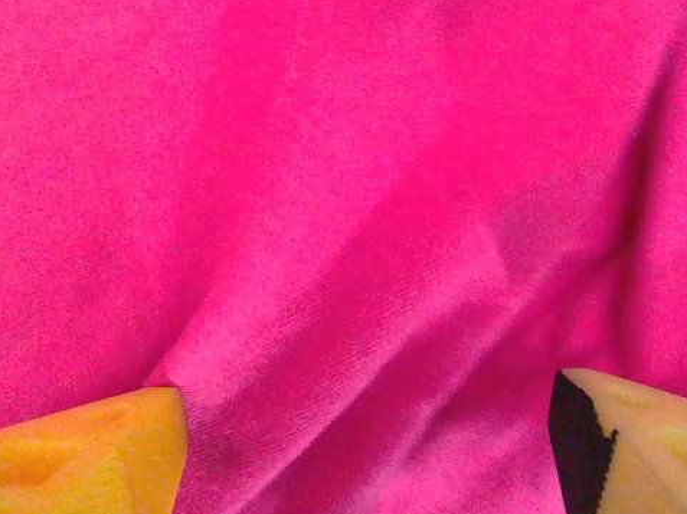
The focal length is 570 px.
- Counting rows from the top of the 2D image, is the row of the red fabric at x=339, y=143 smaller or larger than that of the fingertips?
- smaller
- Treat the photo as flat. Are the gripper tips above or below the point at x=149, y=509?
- above
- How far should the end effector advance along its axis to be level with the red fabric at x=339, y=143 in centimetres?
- 2.4 centimeters
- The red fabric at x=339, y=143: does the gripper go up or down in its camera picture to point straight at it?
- up
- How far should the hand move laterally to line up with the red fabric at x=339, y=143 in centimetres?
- left by 0.5 centimeters
